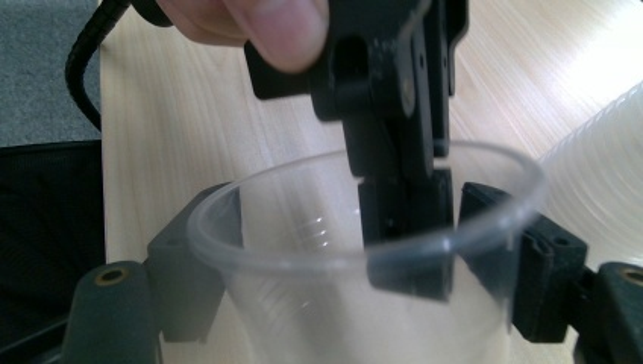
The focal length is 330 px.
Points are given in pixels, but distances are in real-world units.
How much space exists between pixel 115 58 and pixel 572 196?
0.27m

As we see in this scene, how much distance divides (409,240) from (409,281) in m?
0.01

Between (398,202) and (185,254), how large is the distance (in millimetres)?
56

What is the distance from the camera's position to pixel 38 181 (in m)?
0.26

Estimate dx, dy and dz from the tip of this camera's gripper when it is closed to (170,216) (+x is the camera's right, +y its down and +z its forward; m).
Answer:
(-0.084, 0.011, 0.052)

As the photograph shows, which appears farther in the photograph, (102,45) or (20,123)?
(20,123)

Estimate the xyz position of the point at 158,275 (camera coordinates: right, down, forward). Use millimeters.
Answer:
(-33, 19, 67)

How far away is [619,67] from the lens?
1.052 feet

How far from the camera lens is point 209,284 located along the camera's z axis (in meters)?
0.07

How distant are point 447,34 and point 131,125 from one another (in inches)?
6.72

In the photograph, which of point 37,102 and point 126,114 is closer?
point 126,114

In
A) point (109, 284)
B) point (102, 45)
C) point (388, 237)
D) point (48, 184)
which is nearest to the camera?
point (109, 284)

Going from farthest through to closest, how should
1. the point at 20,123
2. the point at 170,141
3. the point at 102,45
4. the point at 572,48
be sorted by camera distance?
the point at 20,123 > the point at 572,48 > the point at 102,45 > the point at 170,141

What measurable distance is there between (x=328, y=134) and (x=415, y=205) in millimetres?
121

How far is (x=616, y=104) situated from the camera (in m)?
0.15

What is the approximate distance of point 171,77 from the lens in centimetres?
21.0

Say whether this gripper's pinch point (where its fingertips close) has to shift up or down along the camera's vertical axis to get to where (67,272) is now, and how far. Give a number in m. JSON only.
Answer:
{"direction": "down", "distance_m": 0.060}

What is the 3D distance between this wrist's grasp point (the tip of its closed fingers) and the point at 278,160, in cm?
8.8

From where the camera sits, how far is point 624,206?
138 millimetres

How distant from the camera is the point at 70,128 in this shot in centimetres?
76.3

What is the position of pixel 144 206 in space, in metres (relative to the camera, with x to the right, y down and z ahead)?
(-0.088, 0.013, 0.165)

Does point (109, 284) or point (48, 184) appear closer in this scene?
point (109, 284)

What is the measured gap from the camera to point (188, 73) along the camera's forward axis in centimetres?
21.4

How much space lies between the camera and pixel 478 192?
91 mm

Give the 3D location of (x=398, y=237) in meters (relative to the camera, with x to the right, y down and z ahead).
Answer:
(0.020, 0.015, 0.087)

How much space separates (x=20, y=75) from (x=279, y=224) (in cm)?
101.5

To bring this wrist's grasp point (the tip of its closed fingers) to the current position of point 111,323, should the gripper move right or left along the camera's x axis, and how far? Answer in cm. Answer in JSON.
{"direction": "left", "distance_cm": 4.2}
